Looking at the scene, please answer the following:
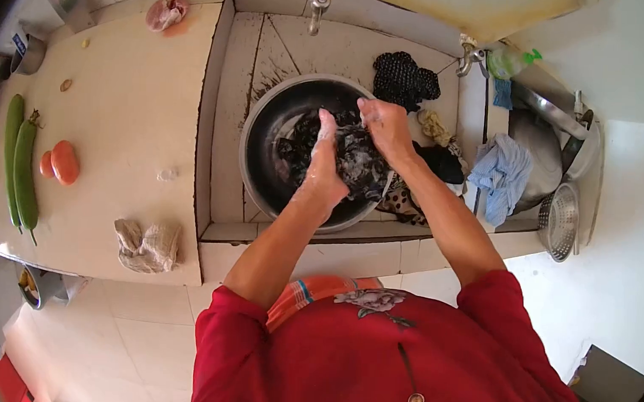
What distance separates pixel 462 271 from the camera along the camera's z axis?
1.022ft

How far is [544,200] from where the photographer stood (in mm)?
661

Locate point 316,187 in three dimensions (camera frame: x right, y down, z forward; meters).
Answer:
(-0.008, -0.018, 0.352)

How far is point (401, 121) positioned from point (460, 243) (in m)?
0.195

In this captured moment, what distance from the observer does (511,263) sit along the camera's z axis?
147.1 cm

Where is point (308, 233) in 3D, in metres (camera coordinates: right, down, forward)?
(-0.018, 0.043, 0.351)

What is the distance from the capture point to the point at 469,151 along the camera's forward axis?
65.2 cm

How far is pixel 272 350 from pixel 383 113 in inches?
13.40

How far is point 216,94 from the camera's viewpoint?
1.803ft

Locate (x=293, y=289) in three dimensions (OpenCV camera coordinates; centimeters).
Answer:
(-5.6, 16.1, 45.7)

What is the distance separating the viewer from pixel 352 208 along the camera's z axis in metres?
0.599

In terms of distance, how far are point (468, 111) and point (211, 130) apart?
2.276ft

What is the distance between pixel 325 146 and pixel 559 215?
1039mm

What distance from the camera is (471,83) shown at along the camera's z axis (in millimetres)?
607

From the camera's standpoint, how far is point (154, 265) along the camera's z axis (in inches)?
17.13

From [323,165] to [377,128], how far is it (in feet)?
0.328

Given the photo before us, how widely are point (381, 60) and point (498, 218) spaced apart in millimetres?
520

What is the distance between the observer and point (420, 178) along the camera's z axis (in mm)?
353
